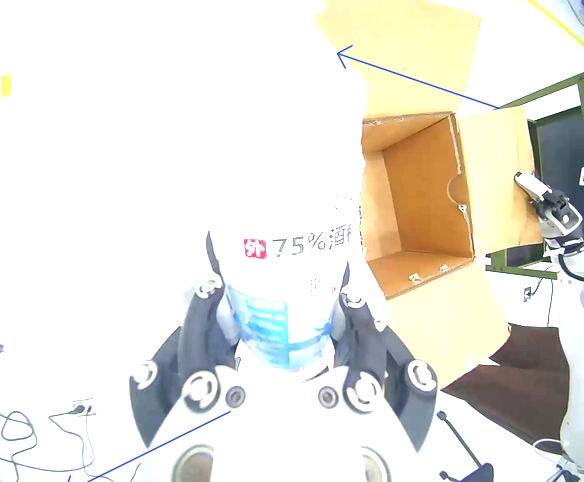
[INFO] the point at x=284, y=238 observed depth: 0.069 meters
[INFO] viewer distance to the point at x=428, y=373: 0.067 meters
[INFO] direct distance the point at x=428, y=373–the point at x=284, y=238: 0.064 meters
